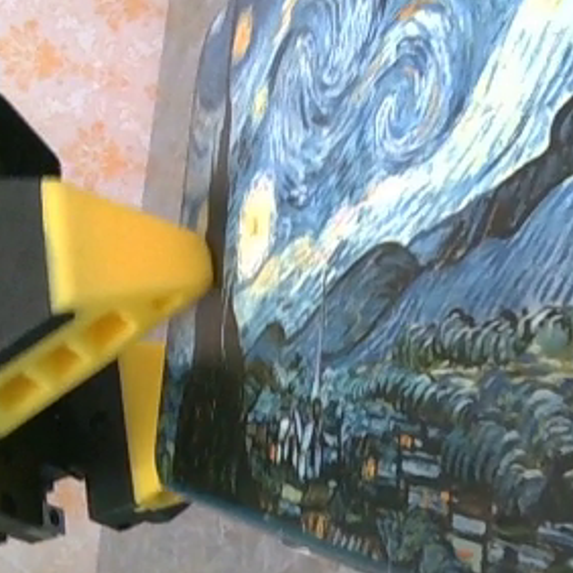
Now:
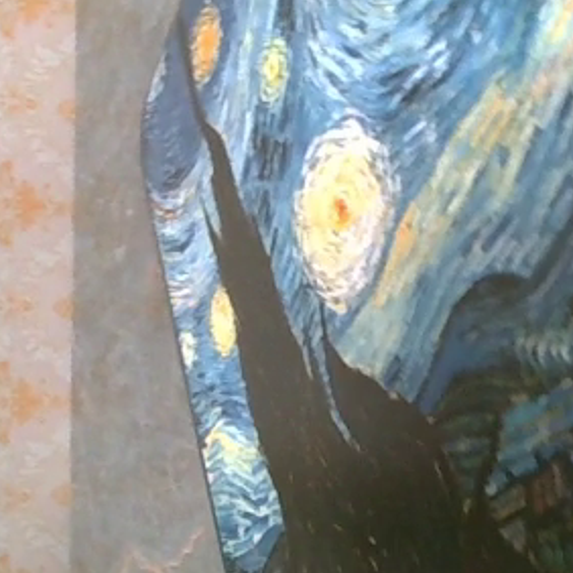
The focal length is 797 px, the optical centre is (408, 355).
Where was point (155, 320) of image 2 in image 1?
hidden
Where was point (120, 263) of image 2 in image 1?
hidden
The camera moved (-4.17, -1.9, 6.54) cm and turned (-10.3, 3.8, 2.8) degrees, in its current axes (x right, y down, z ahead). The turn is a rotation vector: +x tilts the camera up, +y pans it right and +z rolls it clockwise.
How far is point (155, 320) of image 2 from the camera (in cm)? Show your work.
In image 1: hidden, so can't triangulate
Depth: about 39.0 cm
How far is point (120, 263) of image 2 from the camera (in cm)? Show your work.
In image 1: hidden, so can't triangulate
Depth: about 43.8 cm
